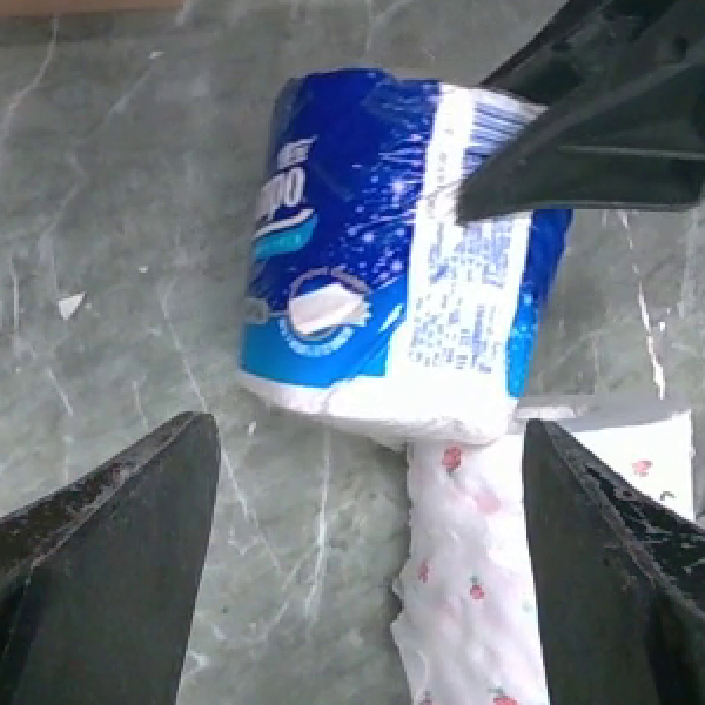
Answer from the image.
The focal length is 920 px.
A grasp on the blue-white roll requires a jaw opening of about 3.9 inches.
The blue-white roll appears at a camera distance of 11.2 inches.
